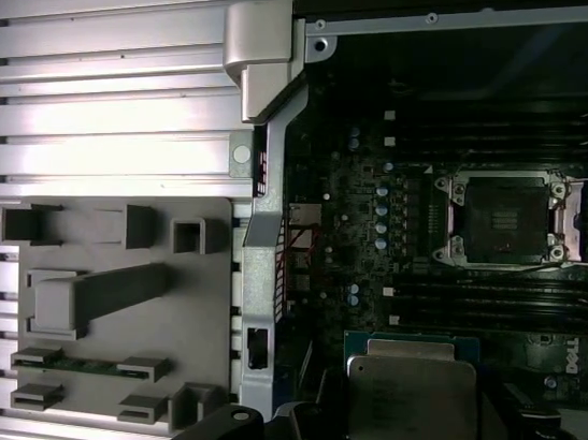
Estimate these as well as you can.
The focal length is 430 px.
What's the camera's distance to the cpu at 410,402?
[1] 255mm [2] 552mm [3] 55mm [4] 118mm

4

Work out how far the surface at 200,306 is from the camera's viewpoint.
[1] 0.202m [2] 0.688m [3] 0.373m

3

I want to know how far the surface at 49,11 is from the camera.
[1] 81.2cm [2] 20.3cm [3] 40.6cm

3

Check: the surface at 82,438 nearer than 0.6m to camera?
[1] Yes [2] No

1

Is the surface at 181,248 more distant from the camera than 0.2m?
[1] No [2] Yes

2

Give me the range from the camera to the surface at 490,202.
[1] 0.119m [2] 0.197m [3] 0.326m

3

